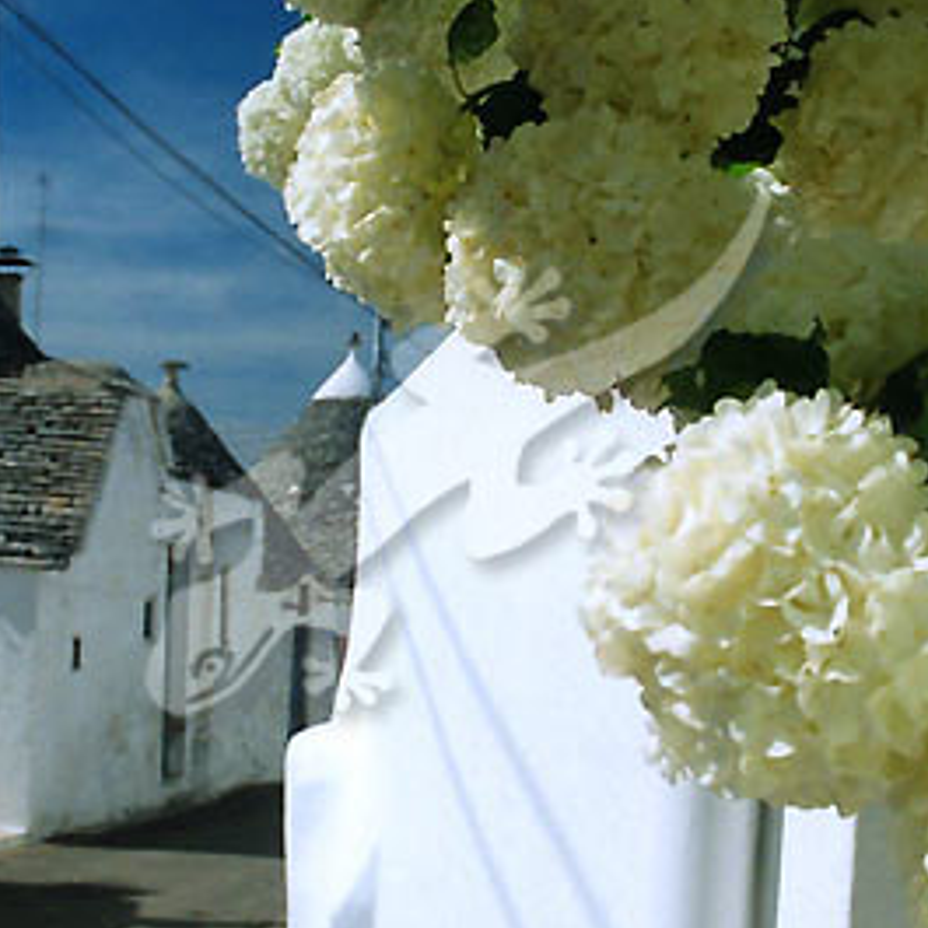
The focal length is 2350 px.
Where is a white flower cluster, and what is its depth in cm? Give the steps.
Pixel: (796, 607)
Endpoints: (716, 411), (873, 796)
Size in pixels = √((873 − 716)² + (796 − 411)²) = 416 px
Actual size ≈ 8.8 cm
Distance = focal length × actual size ÷ size in pixels = 2350 × 8.8 ÷ 416 = 49.7 cm
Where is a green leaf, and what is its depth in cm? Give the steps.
Pixel: (747, 369)
Endpoints: (667, 383), (824, 355)
Size in pixels = √((824 − 667)² + (383 − 355)²) = 159 px
Actual size ≈ 3.6 cm
Distance = focal length × actual size ÷ size in pixels = 2350 × 3.6 ÷ 159 = 53.2 cm
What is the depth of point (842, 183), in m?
0.552
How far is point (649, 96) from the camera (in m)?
0.541
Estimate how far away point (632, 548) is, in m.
0.504
